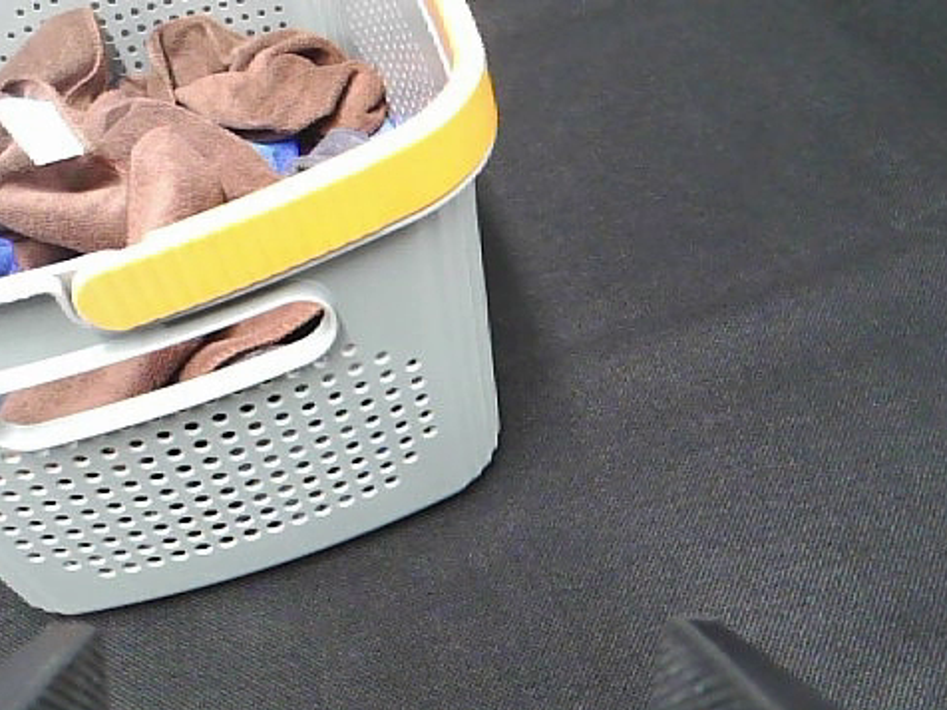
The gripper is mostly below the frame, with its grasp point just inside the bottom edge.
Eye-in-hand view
forward distance from the jaw tips along the gripper's pointing direction to the brown towel at (132, 170): 0.320 m
forward distance from the jaw tips along the gripper's pointing direction to the grey basket at (241, 468): 0.243 m
left or right from the fingertips to the brown towel at (132, 170): left
wrist image vertical delta from the gripper axis to the brown towel at (132, 170): up 0.030 m
